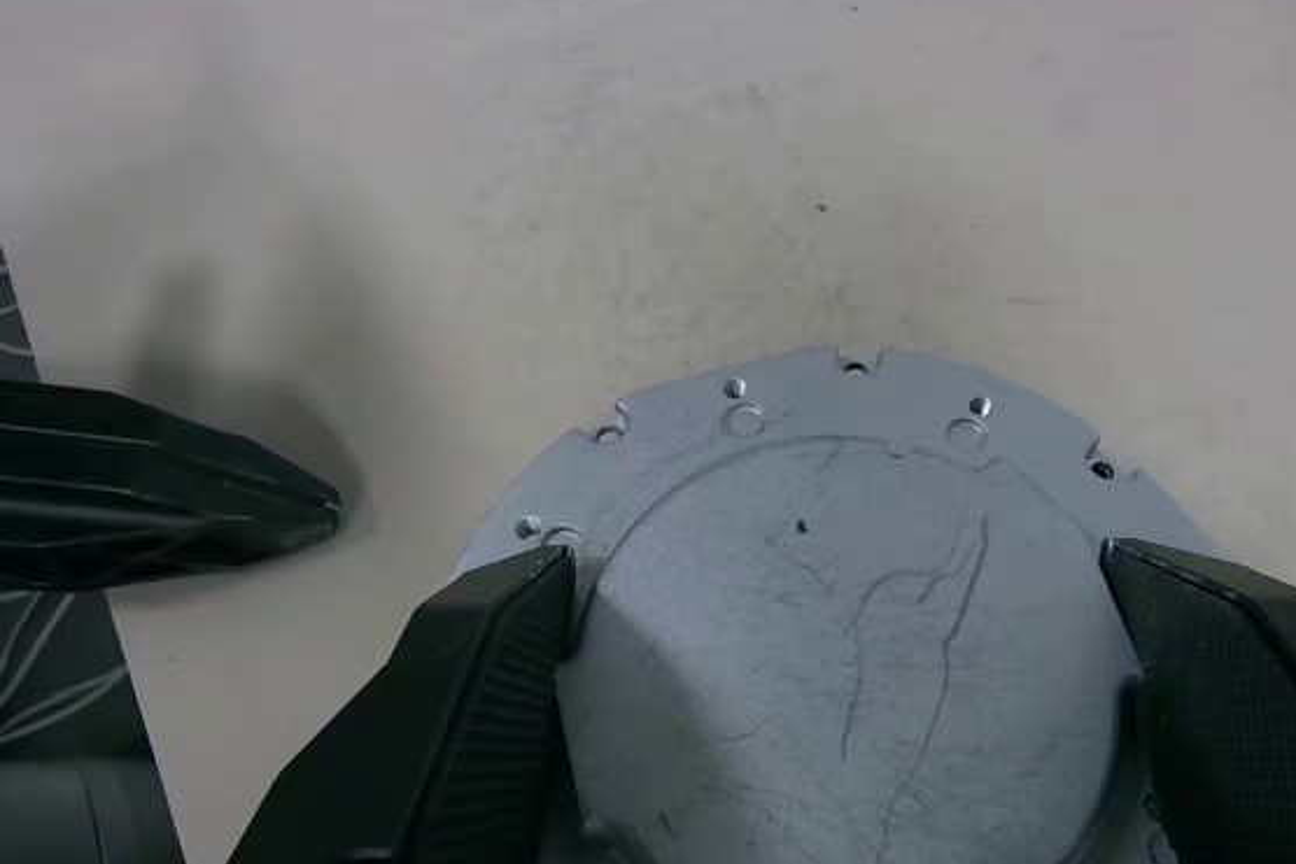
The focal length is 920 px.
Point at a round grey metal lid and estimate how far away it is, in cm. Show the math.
Location: (851, 664)
Edge pixels: (495, 511), (1113, 765)
Apparent size = sqrt((1113 - 495)^2 + (765 - 511)^2) = 668 px
Physical size: about 7.1 cm
Distance = focal length * physical size / apparent size = 920 * 7.1 / 668 = 9.8 cm
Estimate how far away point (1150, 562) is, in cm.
9.1
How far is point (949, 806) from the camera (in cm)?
8.5
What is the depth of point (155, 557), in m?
0.15
